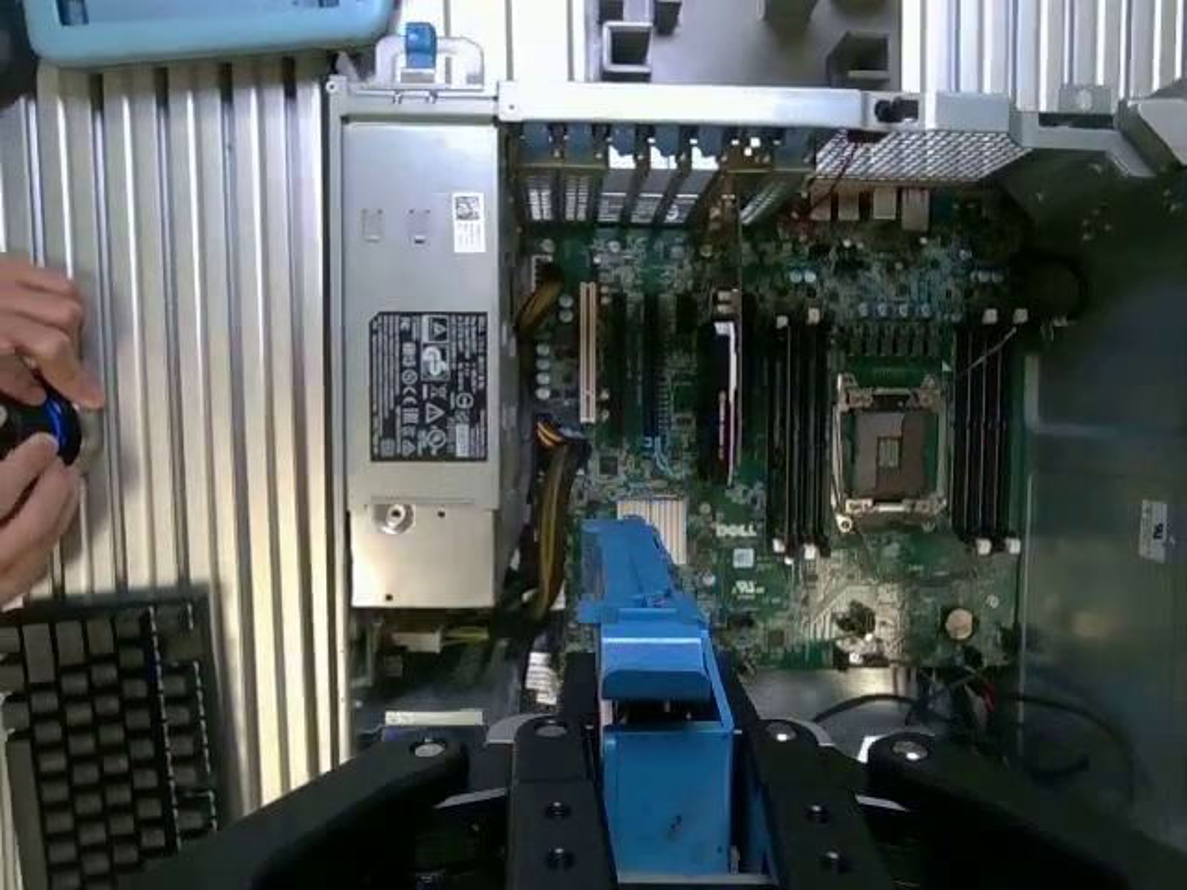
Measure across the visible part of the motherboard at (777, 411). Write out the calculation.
Real size ≈ 28.7 cm
Edge pixels: (773, 227), (783, 668)
Apparent size = √((783 - 773)² + (668 - 227)²) = 441 px
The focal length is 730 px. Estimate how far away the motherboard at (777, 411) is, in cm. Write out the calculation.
Distance = focal length × real size / apparent size = 730 × 28.7 / 441 = 47.5 cm
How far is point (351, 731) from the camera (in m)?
0.32
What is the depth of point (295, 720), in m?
0.49
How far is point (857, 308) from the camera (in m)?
0.47
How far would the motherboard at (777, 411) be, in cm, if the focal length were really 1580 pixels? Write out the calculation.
Distance = focal length × real size / apparent size = 1580 × 28.7 / 441 = 102.8 cm
